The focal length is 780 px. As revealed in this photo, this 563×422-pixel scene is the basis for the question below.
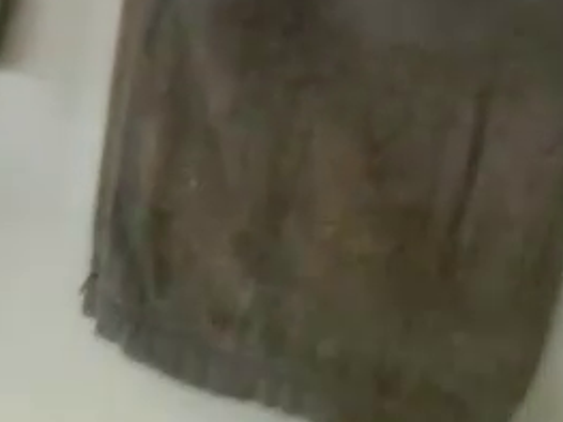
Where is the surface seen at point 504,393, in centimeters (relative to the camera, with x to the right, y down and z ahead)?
(6.4, 5.0, 21.0)

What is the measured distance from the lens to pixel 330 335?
9.13 inches

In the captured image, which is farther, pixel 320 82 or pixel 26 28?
pixel 26 28

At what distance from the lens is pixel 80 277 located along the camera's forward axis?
0.28 metres

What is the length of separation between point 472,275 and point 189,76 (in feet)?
0.35

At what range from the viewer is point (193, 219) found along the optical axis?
25.0cm

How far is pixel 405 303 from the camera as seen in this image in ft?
0.73

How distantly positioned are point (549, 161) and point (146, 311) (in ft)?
0.45

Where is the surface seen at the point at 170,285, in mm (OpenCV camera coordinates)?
(-36, 25, 255)

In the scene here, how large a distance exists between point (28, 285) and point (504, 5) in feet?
0.66

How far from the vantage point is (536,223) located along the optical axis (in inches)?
8.30

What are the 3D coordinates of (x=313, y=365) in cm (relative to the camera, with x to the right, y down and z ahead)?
(1.0, 4.6, 23.4)

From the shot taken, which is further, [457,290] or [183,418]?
[183,418]

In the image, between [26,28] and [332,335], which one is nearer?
[332,335]

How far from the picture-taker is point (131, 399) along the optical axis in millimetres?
279

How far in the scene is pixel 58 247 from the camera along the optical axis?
0.938 feet

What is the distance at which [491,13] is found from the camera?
21.2 centimetres

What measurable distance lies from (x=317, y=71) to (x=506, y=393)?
0.11 meters

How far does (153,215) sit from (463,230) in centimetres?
10.1

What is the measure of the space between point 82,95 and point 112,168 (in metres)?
0.03

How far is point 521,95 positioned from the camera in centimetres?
21.1
